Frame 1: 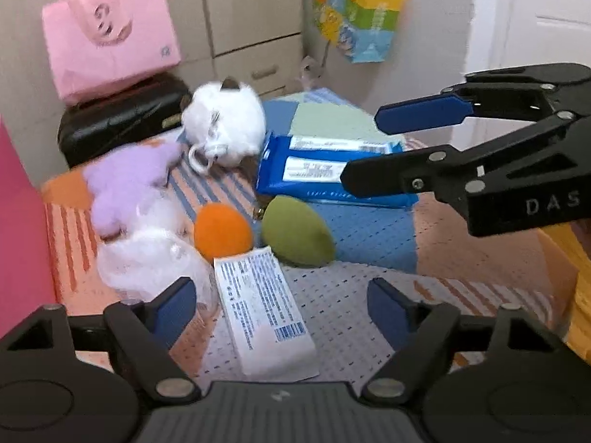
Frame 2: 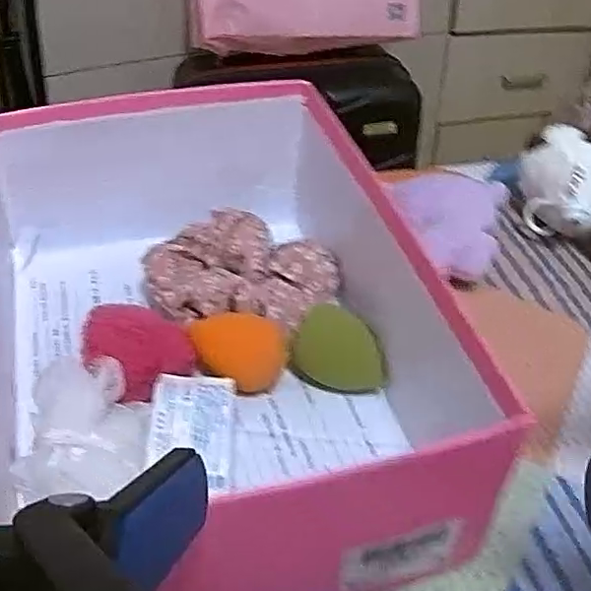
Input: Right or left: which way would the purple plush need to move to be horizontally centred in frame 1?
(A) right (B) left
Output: A
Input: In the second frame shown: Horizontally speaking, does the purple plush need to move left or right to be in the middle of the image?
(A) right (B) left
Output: B
